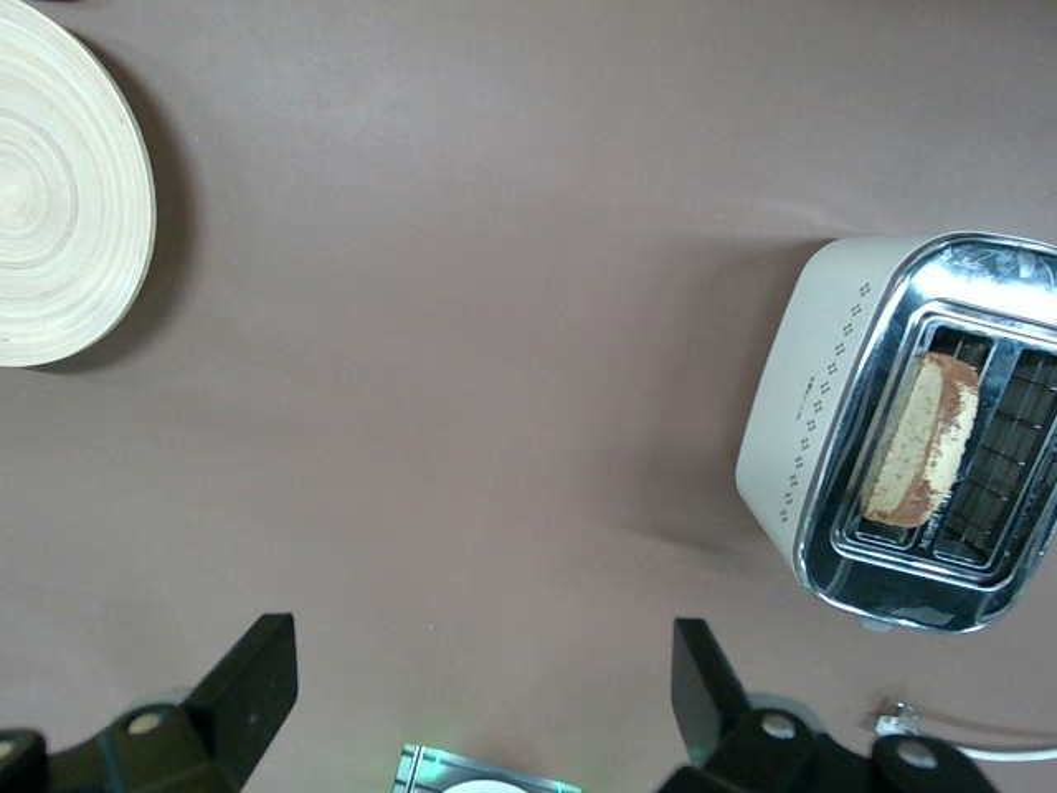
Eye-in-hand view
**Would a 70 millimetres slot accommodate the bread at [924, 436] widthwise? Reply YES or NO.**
YES

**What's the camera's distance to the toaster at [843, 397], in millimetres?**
The camera is 390 millimetres from the toaster at [843, 397].

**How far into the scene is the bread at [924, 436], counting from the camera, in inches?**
I'd say 13.8 inches.

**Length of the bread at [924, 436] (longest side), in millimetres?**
Probably 100 millimetres.

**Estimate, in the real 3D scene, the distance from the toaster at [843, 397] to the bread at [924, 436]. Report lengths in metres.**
I get 0.052 metres.

